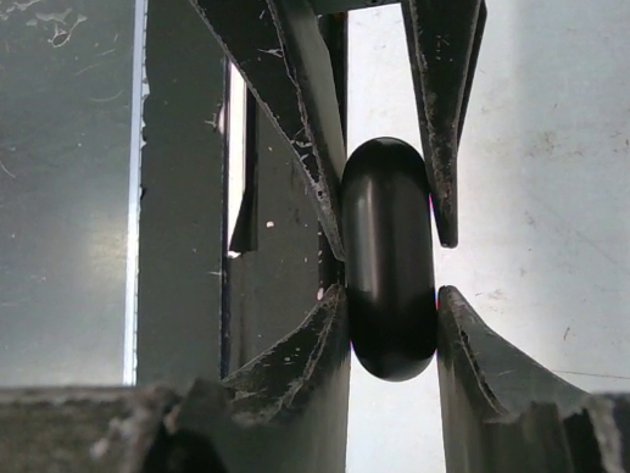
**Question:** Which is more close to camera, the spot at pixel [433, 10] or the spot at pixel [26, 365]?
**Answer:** Between the spot at pixel [433, 10] and the spot at pixel [26, 365], the lens is nearest to the spot at pixel [433, 10].

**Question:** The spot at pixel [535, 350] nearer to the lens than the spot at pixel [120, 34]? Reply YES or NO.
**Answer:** YES

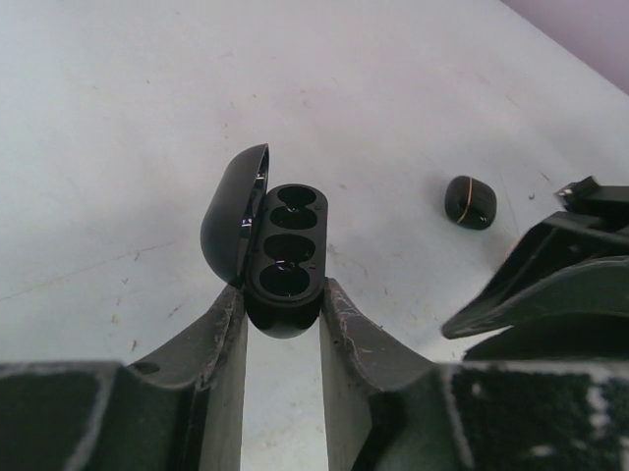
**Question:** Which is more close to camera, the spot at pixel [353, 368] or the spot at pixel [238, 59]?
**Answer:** Between the spot at pixel [353, 368] and the spot at pixel [238, 59], the lens is nearest to the spot at pixel [353, 368].

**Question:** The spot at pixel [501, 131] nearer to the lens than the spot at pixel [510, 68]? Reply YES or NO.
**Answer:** YES

